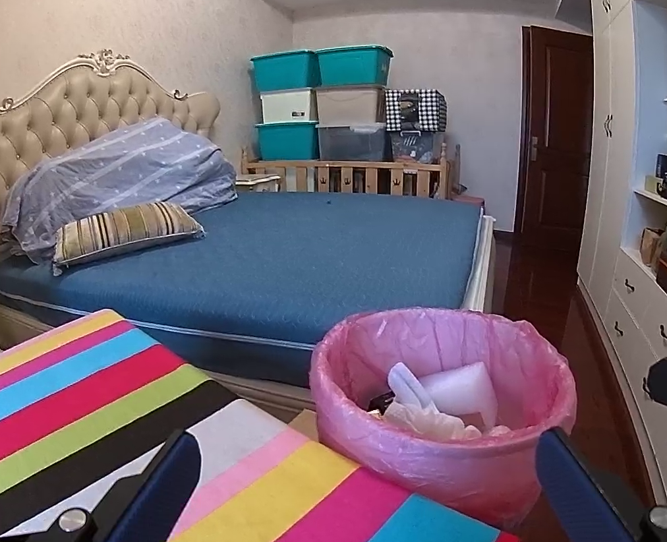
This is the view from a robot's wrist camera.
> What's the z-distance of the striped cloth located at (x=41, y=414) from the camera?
0.303 m
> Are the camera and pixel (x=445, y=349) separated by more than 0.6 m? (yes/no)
no
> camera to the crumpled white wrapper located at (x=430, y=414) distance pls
0.354 m
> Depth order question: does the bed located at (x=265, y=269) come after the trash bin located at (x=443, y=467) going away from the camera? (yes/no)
yes
